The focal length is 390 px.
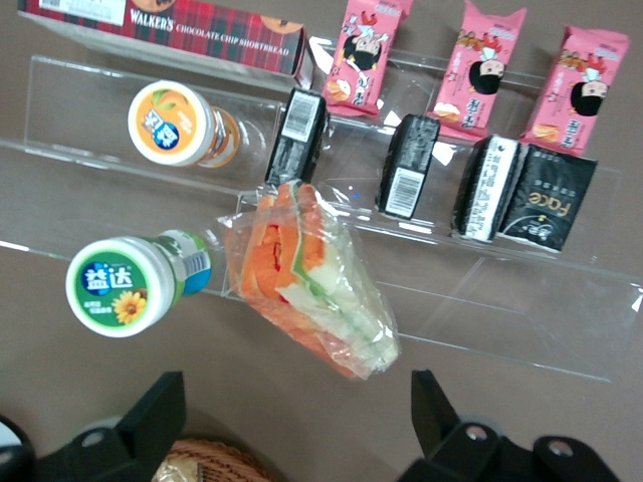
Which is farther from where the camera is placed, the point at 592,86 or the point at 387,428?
the point at 387,428

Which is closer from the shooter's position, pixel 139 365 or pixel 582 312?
pixel 582 312

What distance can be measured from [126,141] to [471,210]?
375mm

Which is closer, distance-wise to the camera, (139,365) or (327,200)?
(327,200)

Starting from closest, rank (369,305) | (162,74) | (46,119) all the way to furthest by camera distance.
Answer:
(369,305), (162,74), (46,119)

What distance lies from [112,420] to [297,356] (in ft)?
0.821

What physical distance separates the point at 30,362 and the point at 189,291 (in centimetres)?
36.3

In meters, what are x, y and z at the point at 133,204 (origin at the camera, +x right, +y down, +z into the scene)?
(-0.222, -0.043, 0.443)

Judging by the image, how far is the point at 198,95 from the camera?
263 mm

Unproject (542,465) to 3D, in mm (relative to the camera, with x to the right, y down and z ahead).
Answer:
(49, 51, 87)

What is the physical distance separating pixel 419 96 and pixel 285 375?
344 millimetres

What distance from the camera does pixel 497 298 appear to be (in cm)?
42.3

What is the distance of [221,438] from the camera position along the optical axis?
46.6cm

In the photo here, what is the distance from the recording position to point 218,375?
0.458 metres

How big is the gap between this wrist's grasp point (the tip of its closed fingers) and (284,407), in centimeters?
33.5

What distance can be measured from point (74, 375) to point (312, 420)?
29.9cm

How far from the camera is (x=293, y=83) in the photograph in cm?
33.4

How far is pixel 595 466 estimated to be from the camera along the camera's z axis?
8.3 centimetres

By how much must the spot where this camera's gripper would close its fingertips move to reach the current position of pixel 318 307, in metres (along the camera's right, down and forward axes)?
(0.006, -0.021, 0.037)

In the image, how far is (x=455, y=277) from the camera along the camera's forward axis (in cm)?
42.4

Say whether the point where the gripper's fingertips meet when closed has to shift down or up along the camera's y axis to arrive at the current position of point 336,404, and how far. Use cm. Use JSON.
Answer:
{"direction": "down", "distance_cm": 13.7}

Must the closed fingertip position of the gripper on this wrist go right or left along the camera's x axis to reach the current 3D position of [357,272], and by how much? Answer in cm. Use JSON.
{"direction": "right", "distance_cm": 2.7}

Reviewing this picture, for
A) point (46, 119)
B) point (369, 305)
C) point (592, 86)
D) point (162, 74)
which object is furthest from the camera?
point (46, 119)

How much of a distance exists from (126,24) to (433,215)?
0.321 metres

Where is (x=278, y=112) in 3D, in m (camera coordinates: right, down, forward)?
(-0.048, -0.132, 0.395)

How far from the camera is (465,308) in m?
0.427

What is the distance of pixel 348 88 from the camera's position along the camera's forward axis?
0.349 metres
